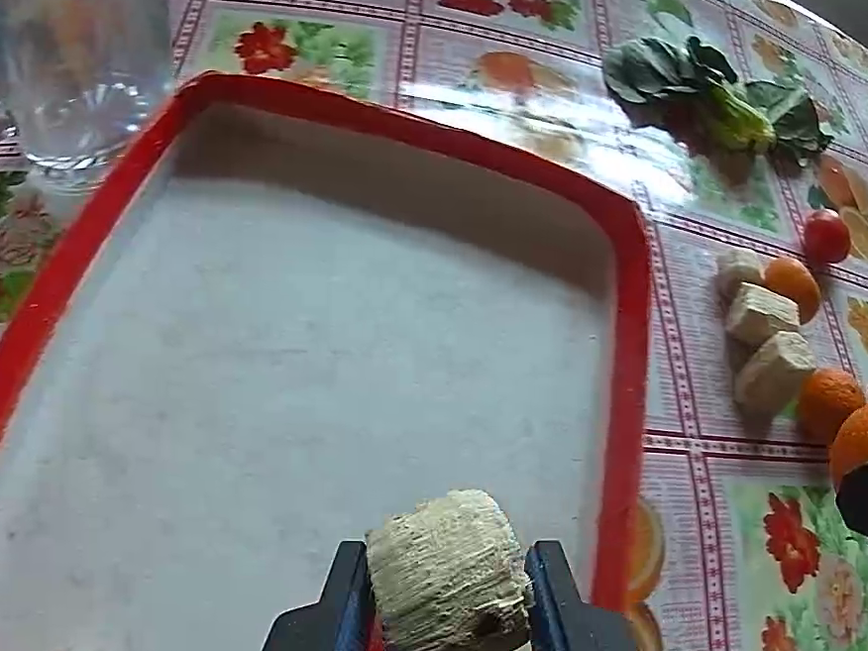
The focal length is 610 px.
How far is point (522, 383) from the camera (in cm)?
22.7
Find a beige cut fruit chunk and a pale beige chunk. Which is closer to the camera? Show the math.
Beige cut fruit chunk: pixel (777, 371), depth ≈ 23.1 cm
Pale beige chunk: pixel (453, 590), depth ≈ 9.9 cm
Comparison: 9.9 < 23.1
Closer to the camera: pale beige chunk
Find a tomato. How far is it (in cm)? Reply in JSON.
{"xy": [826, 241], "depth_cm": 30.2}
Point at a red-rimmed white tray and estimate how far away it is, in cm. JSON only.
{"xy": [315, 312], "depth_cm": 21.8}
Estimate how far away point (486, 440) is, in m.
0.213
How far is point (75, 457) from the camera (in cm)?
17.4
